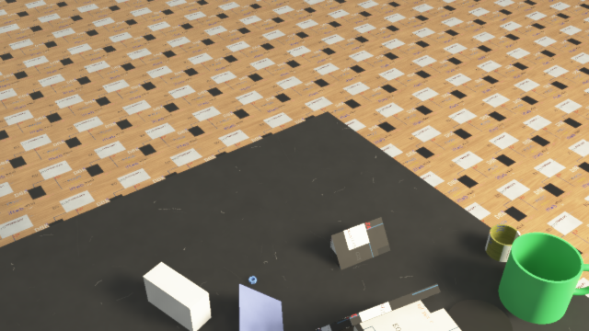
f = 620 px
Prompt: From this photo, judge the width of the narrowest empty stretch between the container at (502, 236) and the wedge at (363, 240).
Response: 14.5cm.

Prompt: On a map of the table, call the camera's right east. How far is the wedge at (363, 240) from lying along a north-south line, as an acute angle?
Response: 62°.

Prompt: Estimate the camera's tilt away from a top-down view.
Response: 52°.

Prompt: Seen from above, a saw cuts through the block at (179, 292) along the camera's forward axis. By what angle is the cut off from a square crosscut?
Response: 38°.

